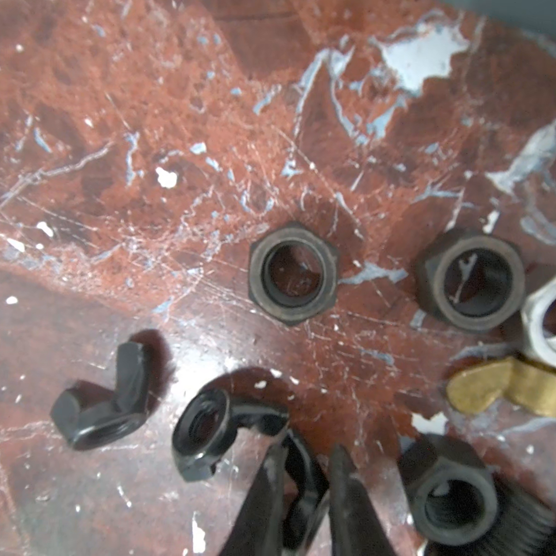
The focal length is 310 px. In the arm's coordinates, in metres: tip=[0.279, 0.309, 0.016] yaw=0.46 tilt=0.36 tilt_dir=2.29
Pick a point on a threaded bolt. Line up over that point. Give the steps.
Threaded bolt: at (523, 527)
Spot straight below the gripper: (298, 459)
Offset right in the picture: about 0.062 m
Offset up in the picture: about -0.012 m
Picture right, in the arm's axes = (cos(yaw), sin(yaw)) = (cos(0.46), sin(0.46)) = (0.896, 0.444)
Picture up, in the arm's axes = (-sin(yaw), cos(yaw)) = (-0.444, 0.896)
Move = offset right * picture right + offset up * picture up = 0.062 * (0.896, 0.444) + (-0.012) * (-0.444, 0.896) = (0.061, 0.017) m
Target = tip + move = (0.279, 0.309) + (0.061, 0.017) = (0.340, 0.326) m
Distance to move = sqrt(0.061^2 + 0.017^2) = 0.063 m
Lined up before moving (within 0.02 m)? 0.063 >= 0.02, so no
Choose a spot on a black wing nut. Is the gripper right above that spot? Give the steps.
Black wing nut: at (215, 432)
Spot straight below the gripper: (298, 459)
Offset right in the picture: about -0.022 m
Offset up in the picture: about 0.012 m
Picture right, in the arm's axes = (cos(yaw), sin(yaw)) = (cos(0.46), sin(0.46)) = (0.896, 0.444)
Picture up, in the arm's axes = (-sin(yaw), cos(yaw)) = (-0.444, 0.896)
Move = offset right * picture right + offset up * picture up = -0.022 * (0.896, 0.444) + 0.012 * (-0.444, 0.896) = (-0.025, 0.001) m
Target = tip + move = (0.279, 0.309) + (-0.025, 0.001) = (0.254, 0.310) m
Distance to move = sqrt((-0.025)^2 + 0.001^2) = 0.025 m
Lined up (within 0.02 m)? 0.025 >= 0.02, so no
